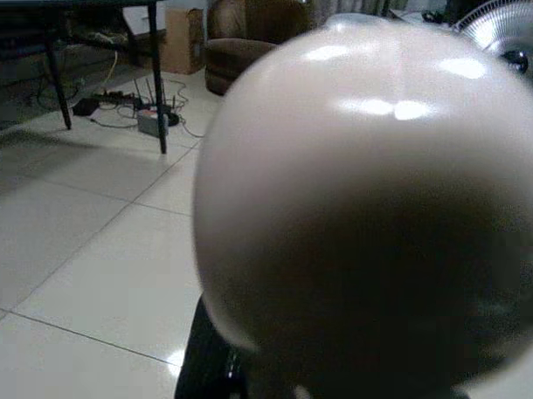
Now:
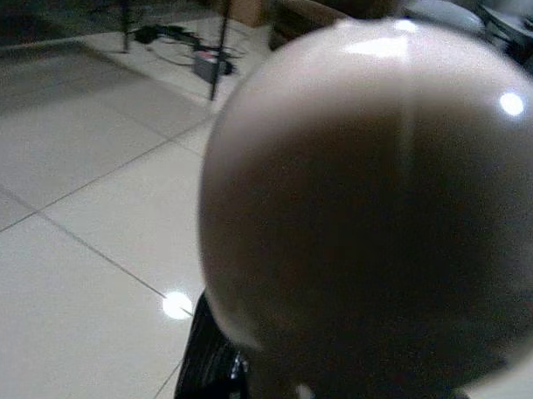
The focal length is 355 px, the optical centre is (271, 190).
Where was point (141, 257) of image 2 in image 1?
[127, 327]
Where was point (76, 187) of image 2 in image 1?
[46, 274]
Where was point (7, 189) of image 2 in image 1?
out of view
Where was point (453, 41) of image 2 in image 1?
moved
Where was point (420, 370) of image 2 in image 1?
on the gripper
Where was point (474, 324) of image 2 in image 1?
on the gripper
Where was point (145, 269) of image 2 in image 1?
[134, 337]
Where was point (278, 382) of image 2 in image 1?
on the gripper
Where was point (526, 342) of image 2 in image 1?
on the gripper
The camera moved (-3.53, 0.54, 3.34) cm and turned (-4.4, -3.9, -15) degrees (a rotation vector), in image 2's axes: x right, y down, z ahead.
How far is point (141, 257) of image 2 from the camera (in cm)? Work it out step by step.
Match in image 1: (127, 327)
Lens distortion: small
Without the rotation = (127, 327) rotated by (4.4, 3.9, 15) degrees = (132, 257)
Disparity in x = 132 - 141 = -9 px, too small to triangulate
Depth ≈ 86.9 cm
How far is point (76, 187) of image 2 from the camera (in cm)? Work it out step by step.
Match in image 1: (46, 274)
Lens distortion: small
Without the rotation = (46, 274) rotated by (4.4, 3.9, 15) degrees = (70, 188)
Disparity in x = 70 - 76 = -6 px, too small to triangulate
Depth ≈ 96.9 cm
